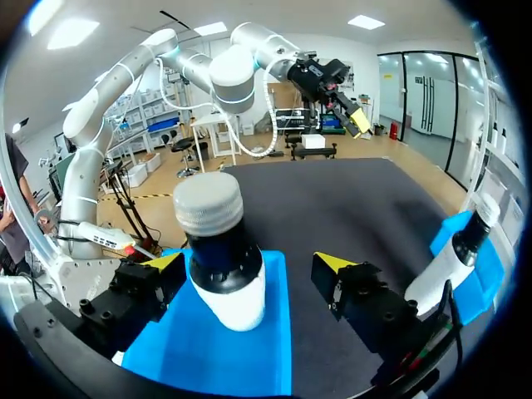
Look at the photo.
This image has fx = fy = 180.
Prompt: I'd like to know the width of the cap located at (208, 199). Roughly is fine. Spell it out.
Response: four centimetres

